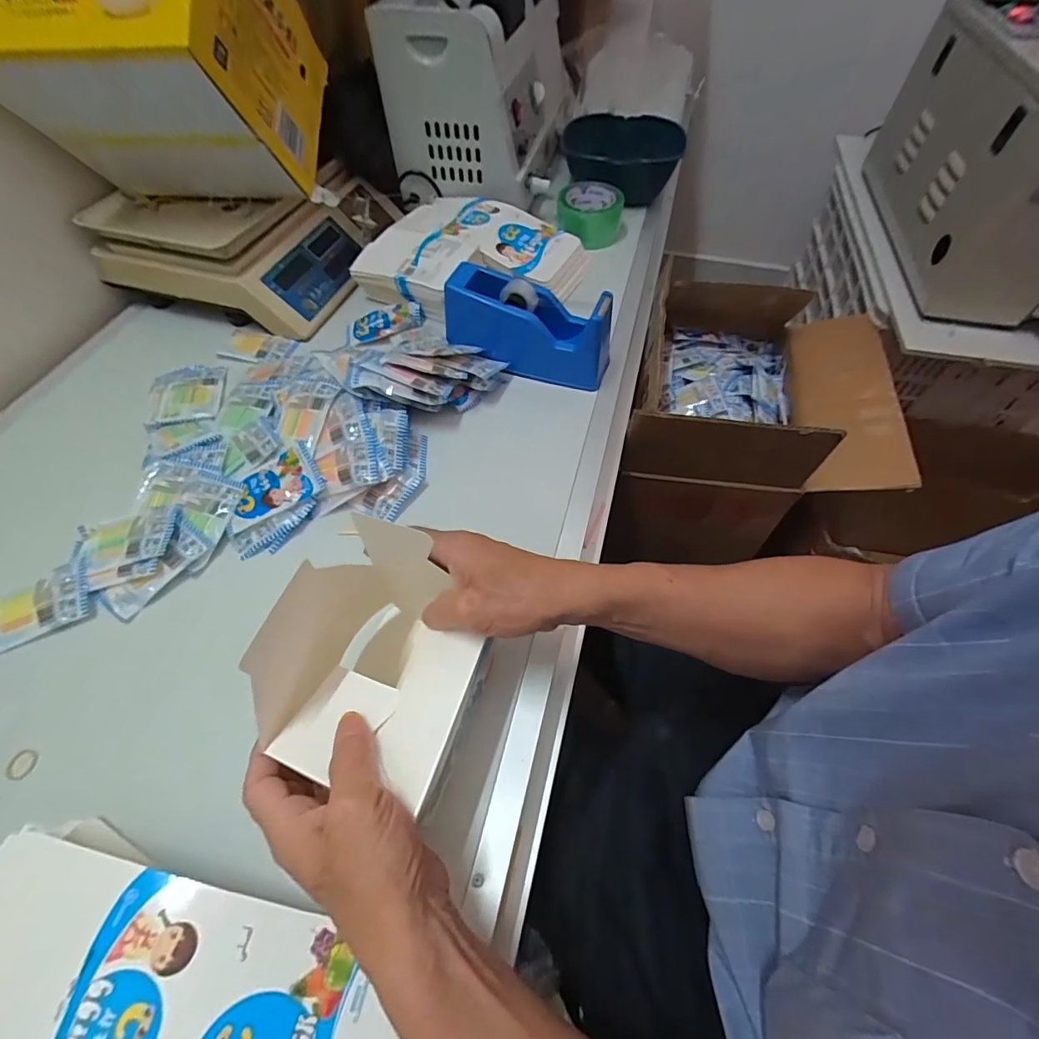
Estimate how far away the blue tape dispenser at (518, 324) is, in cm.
57.5
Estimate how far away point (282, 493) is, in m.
0.469
